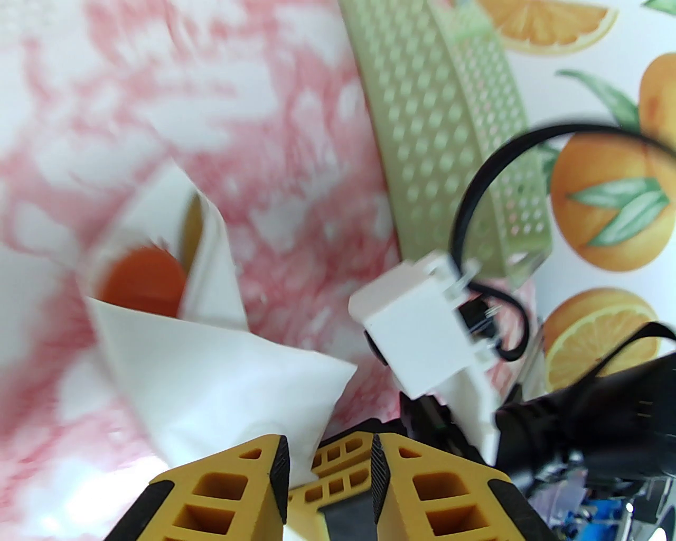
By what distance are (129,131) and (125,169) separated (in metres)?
0.019

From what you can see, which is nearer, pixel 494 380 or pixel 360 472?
pixel 360 472

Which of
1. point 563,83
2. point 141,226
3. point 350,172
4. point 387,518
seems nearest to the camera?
point 387,518

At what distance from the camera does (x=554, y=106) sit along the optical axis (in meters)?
0.479

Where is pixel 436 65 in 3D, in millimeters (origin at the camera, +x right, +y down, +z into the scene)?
(71, -135, 196)

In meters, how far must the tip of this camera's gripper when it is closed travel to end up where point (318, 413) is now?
0.071

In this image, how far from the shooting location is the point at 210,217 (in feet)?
0.506

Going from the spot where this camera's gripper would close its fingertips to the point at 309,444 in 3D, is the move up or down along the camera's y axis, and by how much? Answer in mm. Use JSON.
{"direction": "down", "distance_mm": 39}

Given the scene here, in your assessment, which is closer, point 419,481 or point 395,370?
point 419,481

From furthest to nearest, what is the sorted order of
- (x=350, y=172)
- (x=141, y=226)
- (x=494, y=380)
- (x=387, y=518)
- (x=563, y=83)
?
(x=563, y=83)
(x=494, y=380)
(x=350, y=172)
(x=141, y=226)
(x=387, y=518)

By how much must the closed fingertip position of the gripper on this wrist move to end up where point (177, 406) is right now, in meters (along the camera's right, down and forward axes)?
(-0.051, 0.005, 0.026)

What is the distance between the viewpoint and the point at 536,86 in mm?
487

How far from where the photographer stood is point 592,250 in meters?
0.511

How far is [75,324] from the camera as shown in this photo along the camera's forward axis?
0.111 metres

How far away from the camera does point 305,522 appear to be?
13.1 centimetres

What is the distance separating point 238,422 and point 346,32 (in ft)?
0.938

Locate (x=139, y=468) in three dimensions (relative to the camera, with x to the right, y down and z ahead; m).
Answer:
(-0.083, 0.086, 0.120)

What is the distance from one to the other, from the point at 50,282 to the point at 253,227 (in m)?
0.103

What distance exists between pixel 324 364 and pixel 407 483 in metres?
0.091

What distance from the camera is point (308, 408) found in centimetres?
15.6

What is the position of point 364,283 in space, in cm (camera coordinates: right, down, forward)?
(2.3, 0.8, 23.1)

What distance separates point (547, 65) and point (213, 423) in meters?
0.697

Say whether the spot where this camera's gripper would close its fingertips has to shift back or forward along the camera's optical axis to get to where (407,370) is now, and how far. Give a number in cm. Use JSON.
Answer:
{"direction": "forward", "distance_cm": 3.3}

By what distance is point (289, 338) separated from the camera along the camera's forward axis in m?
0.186

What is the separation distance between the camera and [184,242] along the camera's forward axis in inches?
5.82

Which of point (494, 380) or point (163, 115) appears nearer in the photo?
point (163, 115)

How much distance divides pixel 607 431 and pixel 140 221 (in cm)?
22.1
